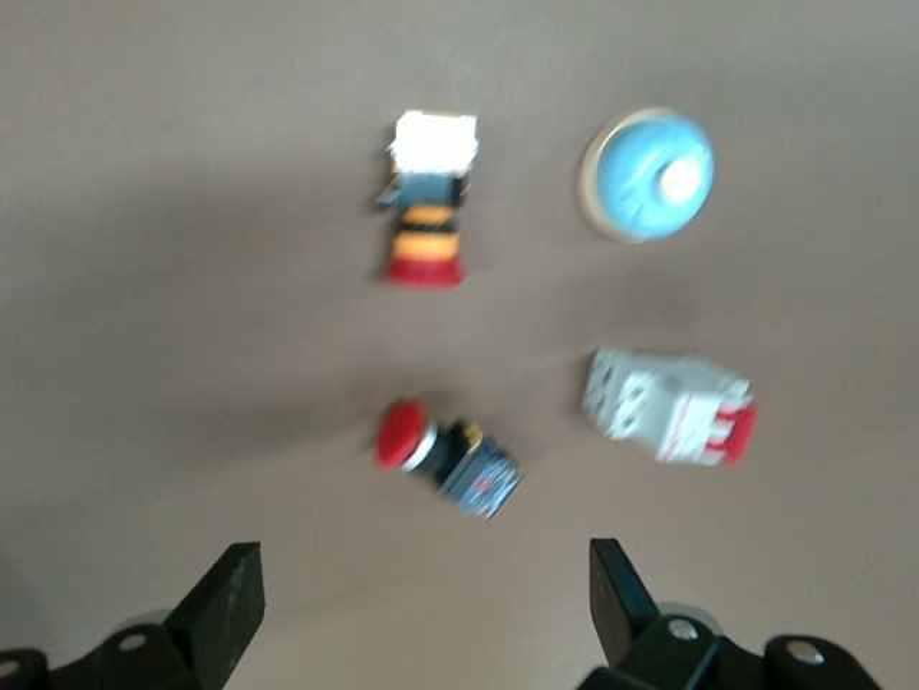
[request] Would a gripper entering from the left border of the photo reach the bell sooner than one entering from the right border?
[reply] no
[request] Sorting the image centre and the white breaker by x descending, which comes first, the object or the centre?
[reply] the object
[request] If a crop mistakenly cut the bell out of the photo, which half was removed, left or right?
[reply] right
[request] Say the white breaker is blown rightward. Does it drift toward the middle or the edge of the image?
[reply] the edge
